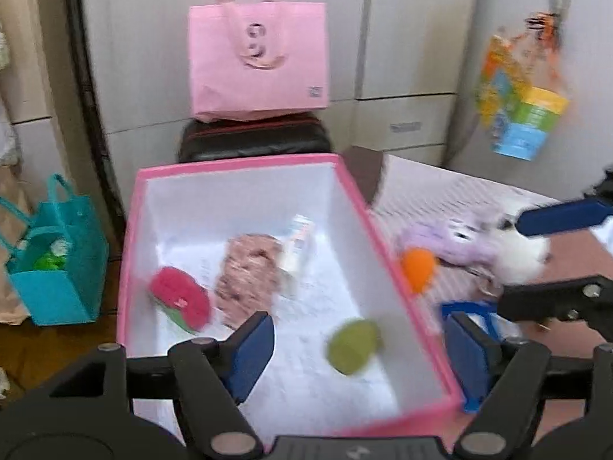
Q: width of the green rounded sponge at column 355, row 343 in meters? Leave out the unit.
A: 0.037
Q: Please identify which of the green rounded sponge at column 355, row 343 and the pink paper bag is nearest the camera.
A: green rounded sponge
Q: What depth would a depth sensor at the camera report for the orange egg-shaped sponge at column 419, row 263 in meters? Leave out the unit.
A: 0.438
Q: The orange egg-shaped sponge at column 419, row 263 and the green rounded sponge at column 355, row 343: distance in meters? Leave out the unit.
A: 0.122
